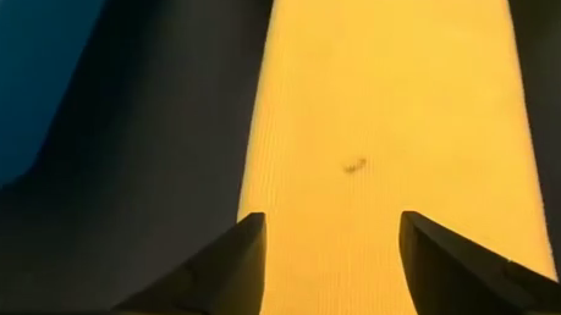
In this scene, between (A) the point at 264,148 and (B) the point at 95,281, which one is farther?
(A) the point at 264,148

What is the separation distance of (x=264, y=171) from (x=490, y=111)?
13.0 cm

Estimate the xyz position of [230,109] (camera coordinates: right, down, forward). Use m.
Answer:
(-0.027, -0.026, 0.219)

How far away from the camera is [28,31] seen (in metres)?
0.181

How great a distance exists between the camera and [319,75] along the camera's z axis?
22.2 cm

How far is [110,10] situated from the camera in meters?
0.250

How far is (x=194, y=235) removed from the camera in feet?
0.607

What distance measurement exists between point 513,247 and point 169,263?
0.159 metres

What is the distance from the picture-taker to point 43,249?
7.14 inches

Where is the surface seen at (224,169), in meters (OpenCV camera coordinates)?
(-0.028, 0.006, 0.202)

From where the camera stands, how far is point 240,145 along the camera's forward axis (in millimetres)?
208

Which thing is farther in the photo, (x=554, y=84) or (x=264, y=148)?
(x=554, y=84)

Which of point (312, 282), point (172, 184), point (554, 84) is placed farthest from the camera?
point (554, 84)

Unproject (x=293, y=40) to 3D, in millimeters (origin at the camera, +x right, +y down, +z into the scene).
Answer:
(8, -68, 233)

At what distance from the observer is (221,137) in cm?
21.1

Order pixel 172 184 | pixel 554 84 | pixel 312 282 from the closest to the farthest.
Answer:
pixel 312 282
pixel 172 184
pixel 554 84

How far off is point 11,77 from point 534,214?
0.249 metres

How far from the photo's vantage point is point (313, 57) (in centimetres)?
22.7

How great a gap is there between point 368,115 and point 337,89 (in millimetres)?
23

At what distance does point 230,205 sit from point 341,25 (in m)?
0.130

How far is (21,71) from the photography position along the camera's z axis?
0.598 feet

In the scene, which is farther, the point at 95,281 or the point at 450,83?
the point at 450,83

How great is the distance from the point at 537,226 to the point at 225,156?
0.157 m
